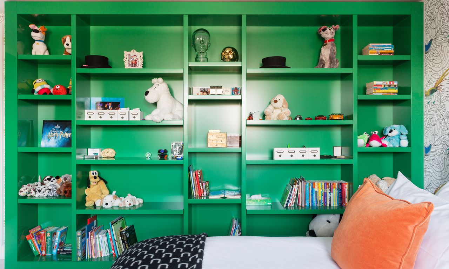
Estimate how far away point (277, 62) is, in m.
2.396
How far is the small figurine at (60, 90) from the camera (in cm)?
244.5
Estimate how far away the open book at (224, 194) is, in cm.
248.2
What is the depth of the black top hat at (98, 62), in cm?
237.9
